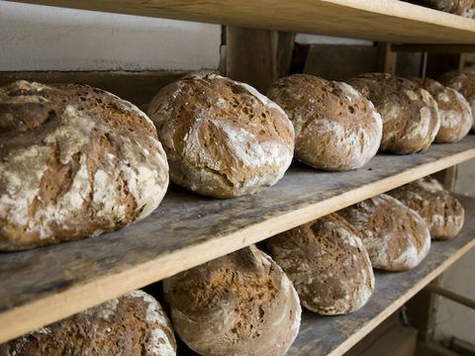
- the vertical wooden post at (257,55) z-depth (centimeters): 170
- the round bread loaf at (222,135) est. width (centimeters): 25
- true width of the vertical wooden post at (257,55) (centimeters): 14
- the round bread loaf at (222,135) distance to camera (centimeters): 117
